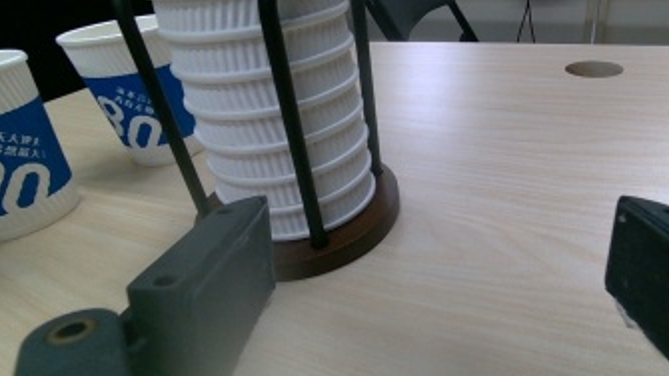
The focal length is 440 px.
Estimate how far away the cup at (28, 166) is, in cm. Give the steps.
Actual size ≈ 9.3 cm
Endpoints: (28, 68), (28, 232)
Size in the image = 232 − 68 = 164 px
Depth = focal length × actual size ÷ size in the image = 440 × 9.3 ÷ 164 = 25.0 cm
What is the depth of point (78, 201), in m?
0.278
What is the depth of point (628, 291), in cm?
9.1
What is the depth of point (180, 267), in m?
0.069
